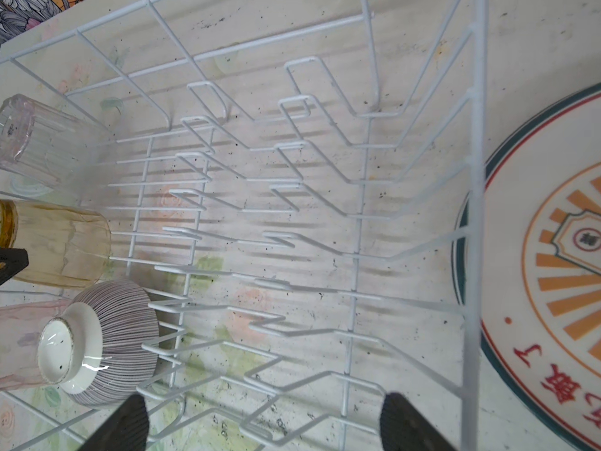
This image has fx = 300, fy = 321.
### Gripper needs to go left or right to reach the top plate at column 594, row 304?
Easy: right.

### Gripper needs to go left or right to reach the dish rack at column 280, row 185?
Easy: right.

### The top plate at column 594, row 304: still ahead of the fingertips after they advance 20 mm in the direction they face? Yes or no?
Yes

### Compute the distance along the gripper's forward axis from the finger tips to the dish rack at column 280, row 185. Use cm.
About 20.2 cm along the axis.

